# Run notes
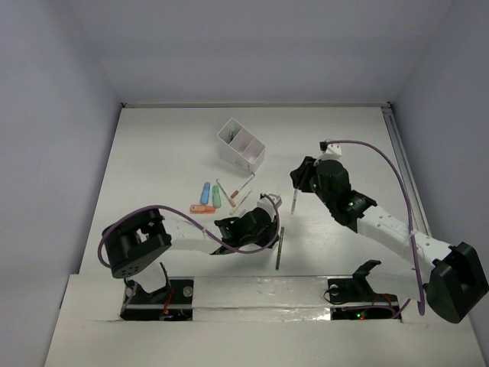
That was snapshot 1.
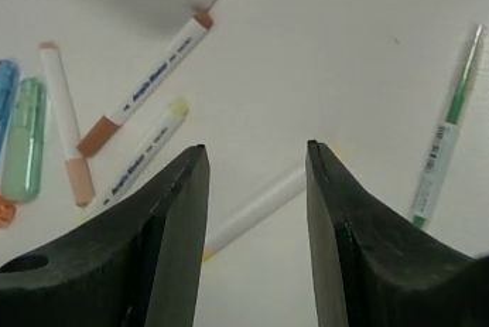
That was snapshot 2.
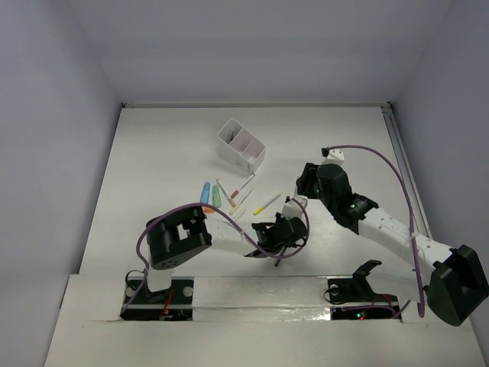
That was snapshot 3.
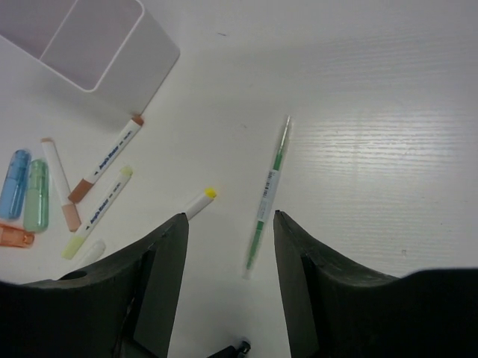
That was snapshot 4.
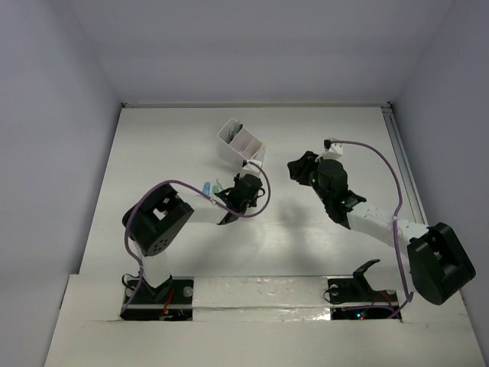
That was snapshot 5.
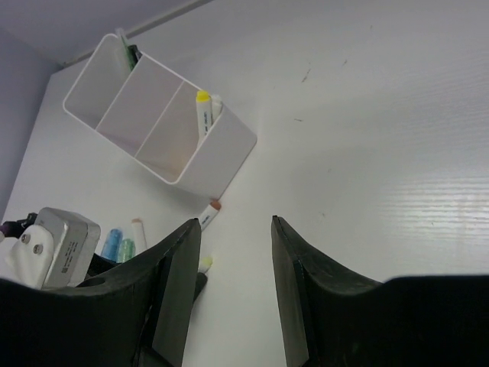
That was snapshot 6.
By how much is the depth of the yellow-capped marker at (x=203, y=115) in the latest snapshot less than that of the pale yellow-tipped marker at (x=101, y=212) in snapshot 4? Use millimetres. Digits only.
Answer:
43
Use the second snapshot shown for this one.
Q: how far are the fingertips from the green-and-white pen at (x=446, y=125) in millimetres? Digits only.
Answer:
158
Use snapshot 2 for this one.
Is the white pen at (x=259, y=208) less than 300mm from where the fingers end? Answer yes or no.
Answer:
yes
